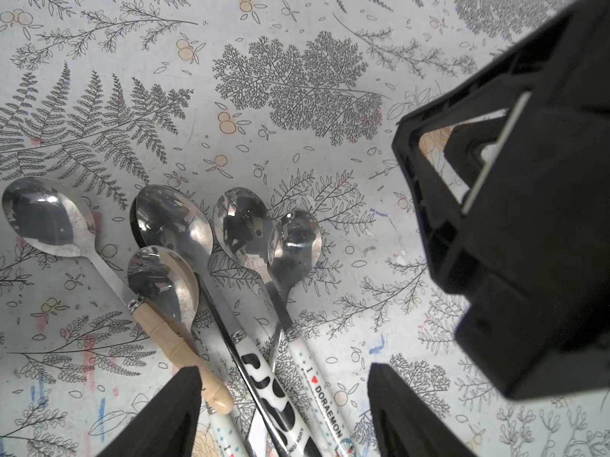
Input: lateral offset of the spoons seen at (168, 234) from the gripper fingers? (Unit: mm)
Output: Left by 66 mm
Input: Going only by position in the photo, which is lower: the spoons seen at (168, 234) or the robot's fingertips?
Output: The robot's fingertips
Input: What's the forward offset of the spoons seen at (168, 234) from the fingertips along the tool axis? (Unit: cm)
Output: 7.2 cm
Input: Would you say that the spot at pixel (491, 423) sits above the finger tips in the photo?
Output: No
